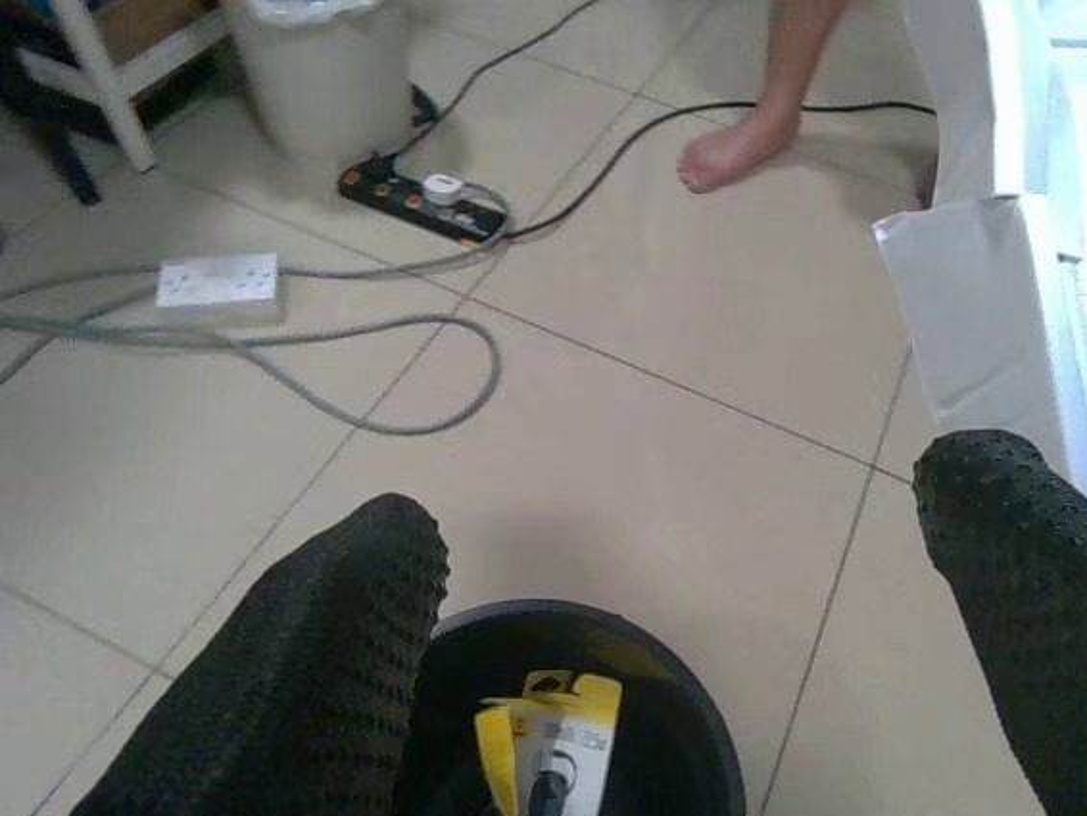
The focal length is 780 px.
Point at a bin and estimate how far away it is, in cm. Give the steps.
Location: (321, 62)
Opposite edges: (250, 86), (410, 86)
Size in the image = 410 - 250 = 160 px
True size: about 20.8 cm
Depth = focal length * true size / size in the image = 780 * 20.8 / 160 = 101.4 cm
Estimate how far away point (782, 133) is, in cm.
121.6
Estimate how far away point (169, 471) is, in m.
0.835
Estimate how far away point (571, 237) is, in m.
1.103
